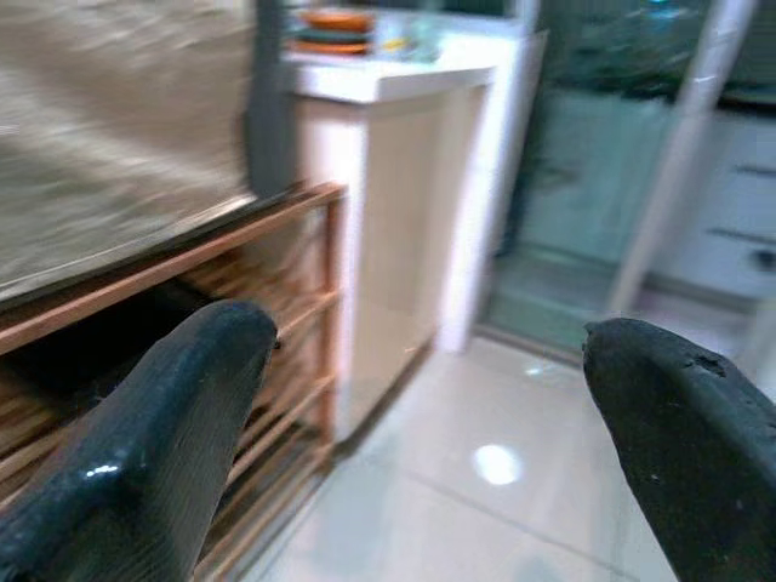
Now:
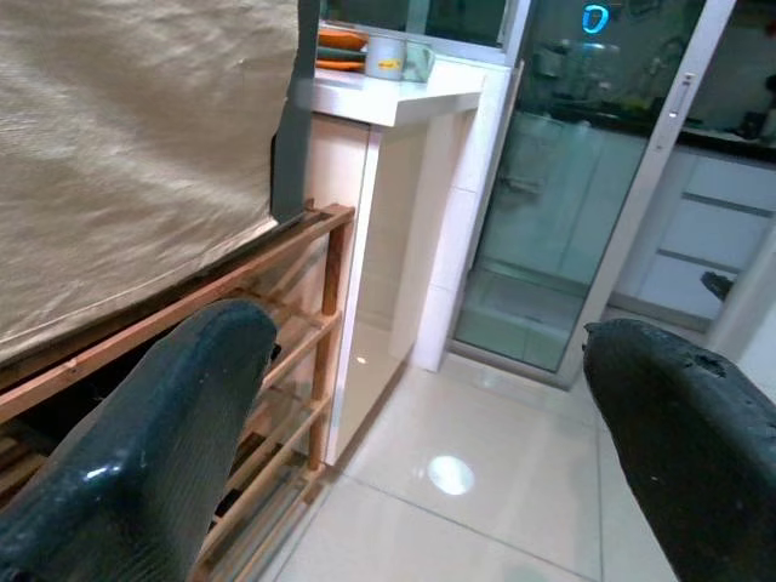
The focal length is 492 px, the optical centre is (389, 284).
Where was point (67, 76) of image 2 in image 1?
[1, 61]
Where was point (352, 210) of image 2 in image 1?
[343, 187]
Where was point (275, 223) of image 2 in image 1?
[252, 200]
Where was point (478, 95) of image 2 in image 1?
[491, 70]
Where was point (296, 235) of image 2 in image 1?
[277, 212]
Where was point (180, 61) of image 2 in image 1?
[120, 45]
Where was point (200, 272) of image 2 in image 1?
[168, 242]
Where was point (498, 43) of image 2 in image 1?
[516, 14]
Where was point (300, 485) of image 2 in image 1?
[310, 459]
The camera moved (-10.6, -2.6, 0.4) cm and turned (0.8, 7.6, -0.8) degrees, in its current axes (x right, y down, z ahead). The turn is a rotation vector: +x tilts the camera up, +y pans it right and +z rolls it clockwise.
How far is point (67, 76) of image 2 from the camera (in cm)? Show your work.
In image 1: (1, 61)
Lens distortion: small
Without the rotation = (1, 61) rotated by (-0.8, -7.6, 0.8) degrees = (-111, 35)
Shift in x = -111 - 67 = -178 px
Pixels from centre = -111 - 389 = -500 px
Depth = (focal length * move right - pixels from centre * move ahead) / shift = (492 * (-10.6) - (-500) * 0.4) / (-178) = (-5215.2 - (-200)) / (-178) = -5015.2 / (-178) = 28.2 cm
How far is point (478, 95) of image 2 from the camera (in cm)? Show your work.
In image 1: (491, 70)
Lens distortion: small
Without the rotation = (491, 70) rotated by (-0.8, -7.6, 0.8) degrees = (427, 83)
Shift in x = 427 - 478 = -51 px
Pixels from centre = 427 - 389 = 38 px
Depth = (focal length * move right - pixels from centre * move ahead) / shift = (492 * (-10.6) - 38 * 0.4) / (-51) = (-5215.2 - 15.2) / (-51) = -5230.4 / (-51) = 102.6 cm
